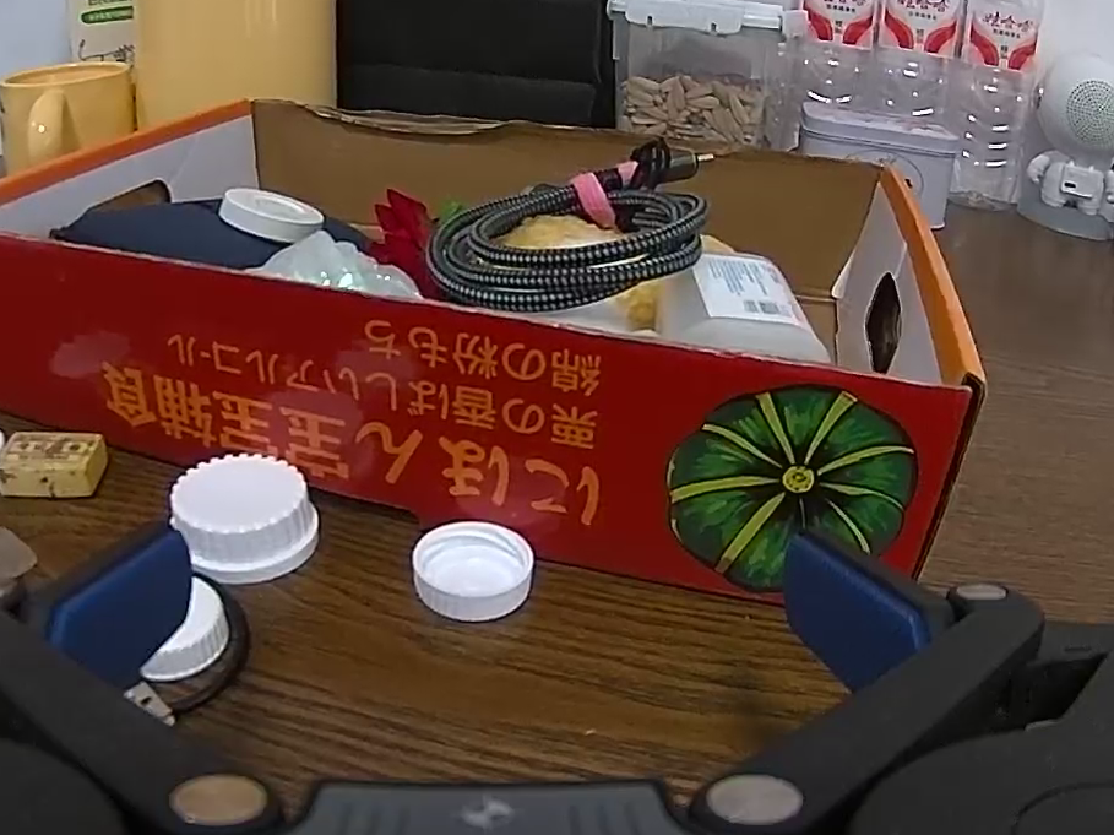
For this image, determine the depth of the white cap. Answer in a sentence.
Answer: Looking through the camera, the white cap is about 22.1 cm away.
how wide the white cap is? Answer in a sentence.
Answer: The real-world width of the white cap is close to 3.0 cm.
Camera distance of the red cardboard box? Answer in a sentence.
Answer: The estimated depth of the red cardboard box from the camera is 22.6 cm.
